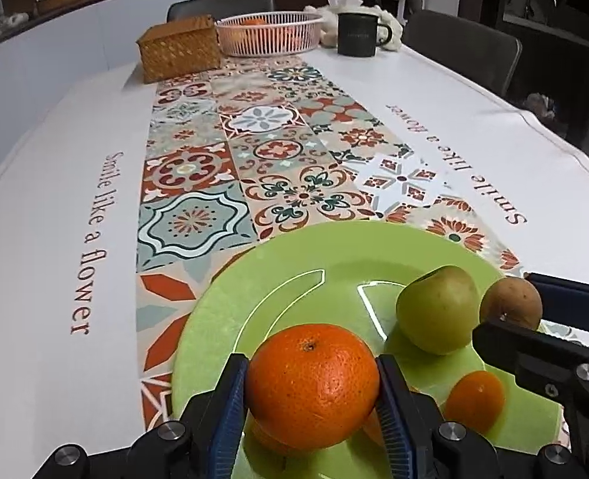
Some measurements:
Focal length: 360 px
Between point [185, 241] and point [37, 416], the one closer to the camera is point [37, 416].
The segment joining point [62, 420] and point [185, 241] has a length of 167 millimeters.
The distance from the camera to point [62, 420] comes out to 172 millimeters.
The distance from the camera to point [101, 214] comes out to 322 millimeters.
The estimated depth of point [115, 141] from the camera is 447 millimeters.
The distance from the camera to point [238, 294] comes out to 219 millimeters.
The distance from the camera to point [108, 297] is 245 millimeters.
